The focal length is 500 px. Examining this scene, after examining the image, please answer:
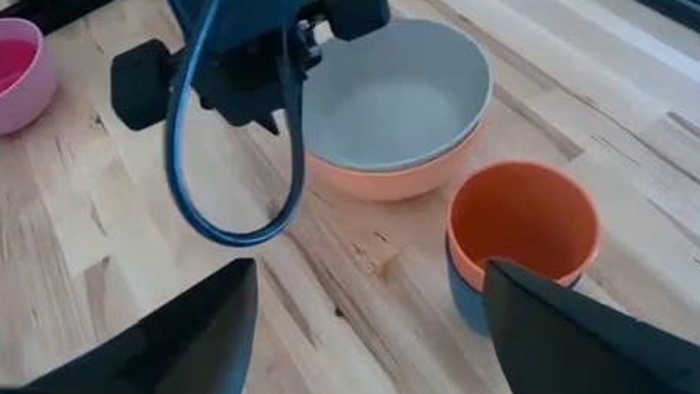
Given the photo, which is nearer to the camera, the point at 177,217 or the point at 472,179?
the point at 472,179

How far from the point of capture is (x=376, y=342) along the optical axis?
1.260 feet

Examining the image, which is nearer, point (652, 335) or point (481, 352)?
point (652, 335)

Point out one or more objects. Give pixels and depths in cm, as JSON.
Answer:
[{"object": "grey-white bowl", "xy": [390, 98], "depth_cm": 48.1}]

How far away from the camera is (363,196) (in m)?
0.419

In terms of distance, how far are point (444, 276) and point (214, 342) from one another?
13.69 inches

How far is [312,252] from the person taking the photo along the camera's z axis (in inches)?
17.03

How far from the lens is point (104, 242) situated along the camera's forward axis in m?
0.466

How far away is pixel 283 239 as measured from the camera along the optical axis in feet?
1.454

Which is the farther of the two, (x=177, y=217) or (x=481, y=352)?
(x=177, y=217)

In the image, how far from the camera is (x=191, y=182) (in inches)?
19.35

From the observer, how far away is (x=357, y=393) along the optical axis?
366 mm

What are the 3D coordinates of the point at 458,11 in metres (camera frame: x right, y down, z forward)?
(0.121, -0.208, 0.571)

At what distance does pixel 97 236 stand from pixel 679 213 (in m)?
0.508

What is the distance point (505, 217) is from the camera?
0.332 meters

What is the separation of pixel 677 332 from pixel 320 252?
0.885 ft

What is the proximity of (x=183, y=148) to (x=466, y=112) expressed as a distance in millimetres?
285

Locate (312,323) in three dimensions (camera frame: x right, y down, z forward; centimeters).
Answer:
(-3.0, 10.0, 39.8)
